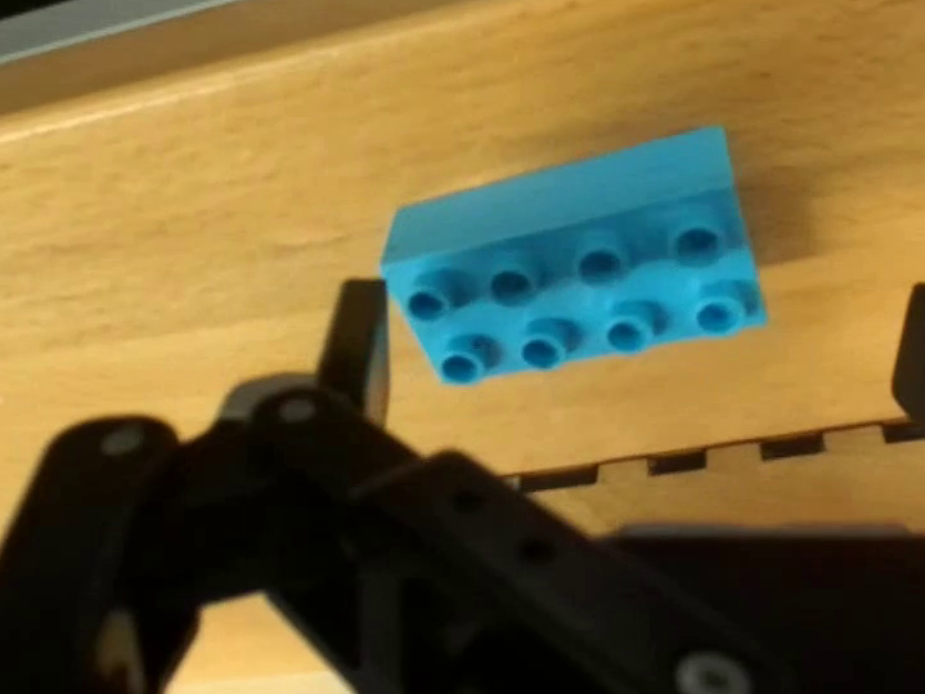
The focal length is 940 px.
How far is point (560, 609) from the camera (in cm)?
7.4
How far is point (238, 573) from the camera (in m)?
0.115
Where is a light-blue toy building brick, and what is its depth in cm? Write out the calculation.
Position in the image: (570, 249)
Edge pixels: (545, 169), (589, 360)
Apparent size = √((589 − 545)² + (360 − 169)²) = 196 px
Physical size ≈ 3.7 cm
Distance = focal length × physical size ÷ apparent size = 940 × 3.7 ÷ 196 = 17.7 cm
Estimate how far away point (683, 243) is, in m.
0.162
